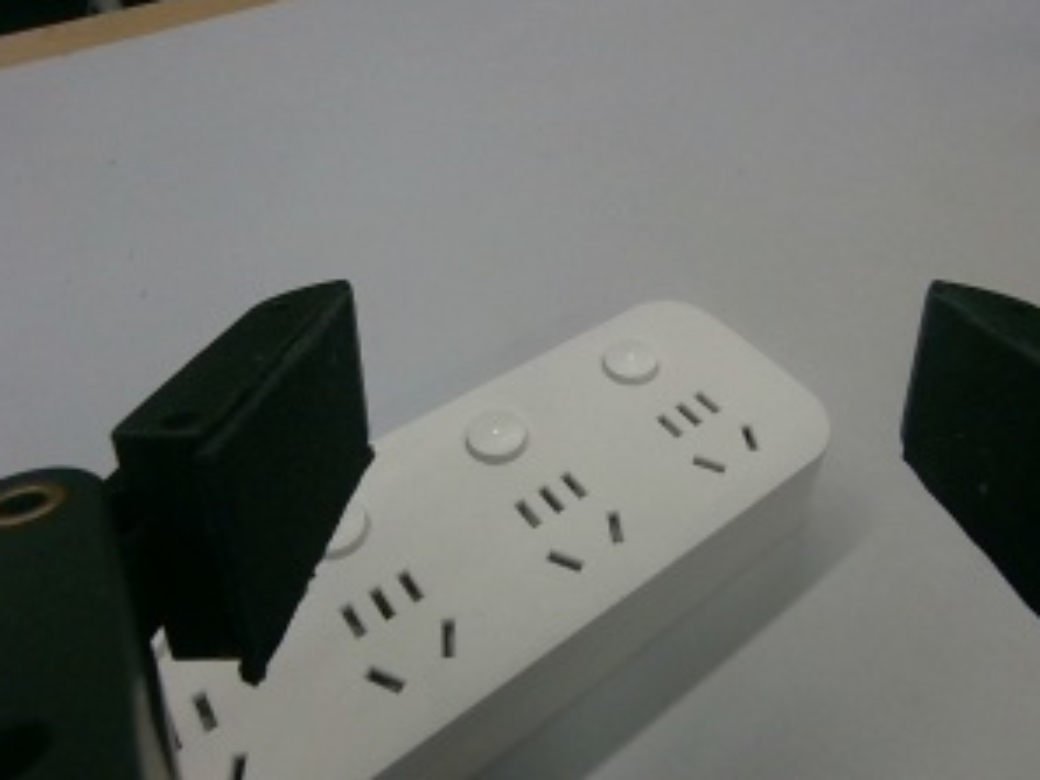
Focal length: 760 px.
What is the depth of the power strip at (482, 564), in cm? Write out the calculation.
Real size ≈ 7.3 cm
Opposite edges: (385, 437), (579, 690)
Size in the image = sqrt((579 - 385)^2 + (690 - 437)^2) = 319 px
Depth = focal length * real size / size in the image = 760 * 7.3 / 319 = 17.4 cm
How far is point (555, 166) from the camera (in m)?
0.34
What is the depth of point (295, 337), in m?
0.09
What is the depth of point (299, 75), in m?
0.39
